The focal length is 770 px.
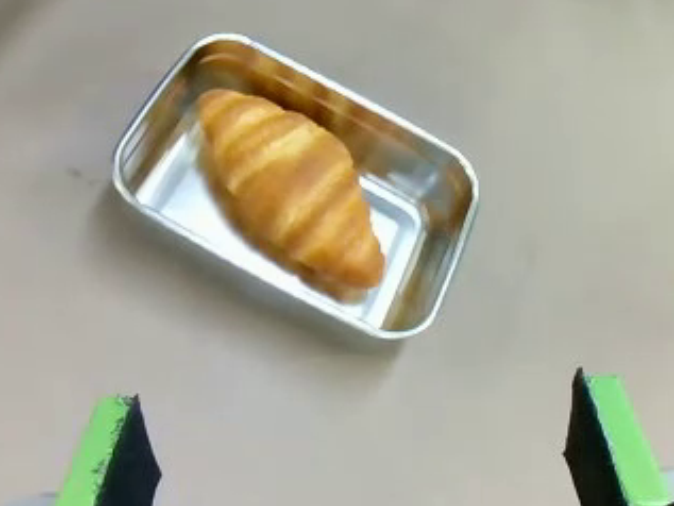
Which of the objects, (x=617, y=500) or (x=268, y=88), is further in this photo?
(x=268, y=88)

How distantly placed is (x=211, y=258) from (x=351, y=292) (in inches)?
3.26

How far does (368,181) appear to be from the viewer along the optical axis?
1.545 feet

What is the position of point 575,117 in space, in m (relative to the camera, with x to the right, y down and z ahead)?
(0.179, -0.099, 0.553)

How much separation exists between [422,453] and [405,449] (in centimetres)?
1.0

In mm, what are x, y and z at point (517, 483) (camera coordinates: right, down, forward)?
(103, 135, 426)

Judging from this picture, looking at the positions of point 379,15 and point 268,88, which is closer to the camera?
point 268,88

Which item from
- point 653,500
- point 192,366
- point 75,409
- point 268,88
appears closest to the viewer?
point 653,500

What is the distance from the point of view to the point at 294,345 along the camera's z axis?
1.385ft

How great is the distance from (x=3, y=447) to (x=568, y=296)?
350mm

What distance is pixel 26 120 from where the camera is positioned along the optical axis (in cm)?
42.7

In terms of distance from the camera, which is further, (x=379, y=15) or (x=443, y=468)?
(x=379, y=15)

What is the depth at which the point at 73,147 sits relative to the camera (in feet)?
1.408

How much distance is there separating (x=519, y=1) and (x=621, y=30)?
0.331ft

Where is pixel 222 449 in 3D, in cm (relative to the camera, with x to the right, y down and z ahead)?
(-5.9, 10.2, 38.8)

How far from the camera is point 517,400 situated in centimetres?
44.7

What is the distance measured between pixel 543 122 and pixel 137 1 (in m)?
0.299

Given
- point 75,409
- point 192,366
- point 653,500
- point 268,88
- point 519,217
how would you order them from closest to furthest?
point 653,500
point 75,409
point 192,366
point 268,88
point 519,217

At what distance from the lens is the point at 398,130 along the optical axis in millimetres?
436

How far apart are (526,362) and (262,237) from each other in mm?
177

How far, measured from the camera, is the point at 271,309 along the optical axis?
16.77 inches

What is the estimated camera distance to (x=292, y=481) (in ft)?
1.286

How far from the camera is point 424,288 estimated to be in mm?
436
